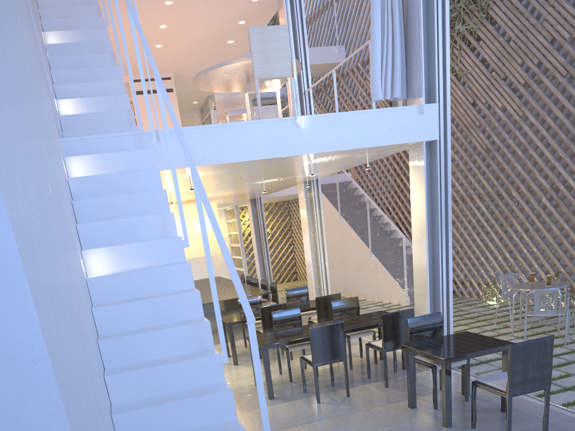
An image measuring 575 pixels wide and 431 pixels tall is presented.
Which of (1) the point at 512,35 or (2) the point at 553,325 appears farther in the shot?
(1) the point at 512,35

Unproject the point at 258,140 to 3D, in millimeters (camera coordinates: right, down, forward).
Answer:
(-138, -321, 2744)

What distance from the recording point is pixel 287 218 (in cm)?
885

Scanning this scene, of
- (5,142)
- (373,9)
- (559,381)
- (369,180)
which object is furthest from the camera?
(369,180)

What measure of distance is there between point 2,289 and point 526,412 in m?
2.24

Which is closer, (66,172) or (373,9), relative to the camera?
(66,172)

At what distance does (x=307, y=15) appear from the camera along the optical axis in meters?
7.98

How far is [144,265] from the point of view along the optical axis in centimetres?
200

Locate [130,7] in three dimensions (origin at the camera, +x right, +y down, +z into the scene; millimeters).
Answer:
(-607, -738, 2426)

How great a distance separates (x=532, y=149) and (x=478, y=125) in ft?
2.12

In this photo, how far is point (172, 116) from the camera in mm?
1852

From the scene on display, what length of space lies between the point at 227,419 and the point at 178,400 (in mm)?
164

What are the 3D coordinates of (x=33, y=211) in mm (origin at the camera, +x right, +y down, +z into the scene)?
(-428, -6, 939)

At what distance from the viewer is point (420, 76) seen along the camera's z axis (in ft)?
9.92

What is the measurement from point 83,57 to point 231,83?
2.72 feet

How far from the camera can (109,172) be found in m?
2.42

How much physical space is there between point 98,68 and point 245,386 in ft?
6.35

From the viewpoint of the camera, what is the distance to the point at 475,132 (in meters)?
5.20

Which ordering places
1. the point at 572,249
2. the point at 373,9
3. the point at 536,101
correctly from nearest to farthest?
the point at 373,9
the point at 572,249
the point at 536,101

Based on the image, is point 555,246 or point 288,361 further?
point 555,246

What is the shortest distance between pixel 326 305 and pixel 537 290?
52.8 inches

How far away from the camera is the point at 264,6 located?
509 cm

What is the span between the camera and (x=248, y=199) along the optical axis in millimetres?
6530
